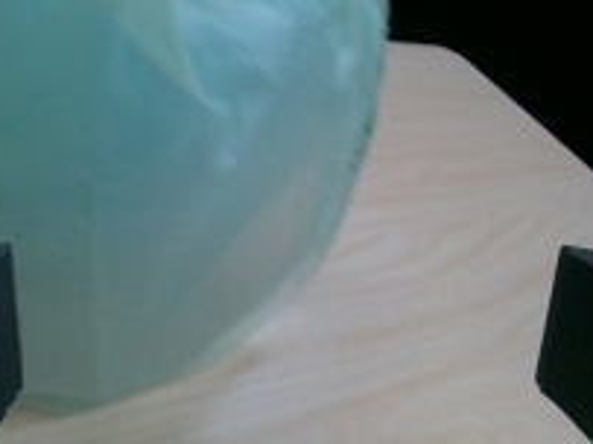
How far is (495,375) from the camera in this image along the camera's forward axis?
1.109ft

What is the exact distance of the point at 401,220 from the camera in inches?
16.06

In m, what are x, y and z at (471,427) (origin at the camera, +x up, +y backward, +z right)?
(-0.096, -0.304, 0.081)

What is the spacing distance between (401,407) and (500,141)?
32.8 cm

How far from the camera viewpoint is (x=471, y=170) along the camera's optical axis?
49.7 cm

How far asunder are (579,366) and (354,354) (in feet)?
0.704

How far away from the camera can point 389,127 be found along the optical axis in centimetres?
49.6

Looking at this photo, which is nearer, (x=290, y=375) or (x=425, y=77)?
(x=290, y=375)

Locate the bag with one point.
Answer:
[1, 118]

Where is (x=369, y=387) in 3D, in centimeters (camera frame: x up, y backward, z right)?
(-7.6, -29.5, 3.3)

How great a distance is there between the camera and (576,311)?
0.316 feet

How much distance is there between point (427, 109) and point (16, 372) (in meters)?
0.493

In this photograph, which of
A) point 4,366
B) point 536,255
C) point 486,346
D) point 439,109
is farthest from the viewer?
point 439,109

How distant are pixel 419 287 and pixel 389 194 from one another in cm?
8.1

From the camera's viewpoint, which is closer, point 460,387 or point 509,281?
point 460,387

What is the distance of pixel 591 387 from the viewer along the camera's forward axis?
0.094m

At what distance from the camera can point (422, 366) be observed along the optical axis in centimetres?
32.0

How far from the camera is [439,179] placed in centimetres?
46.6
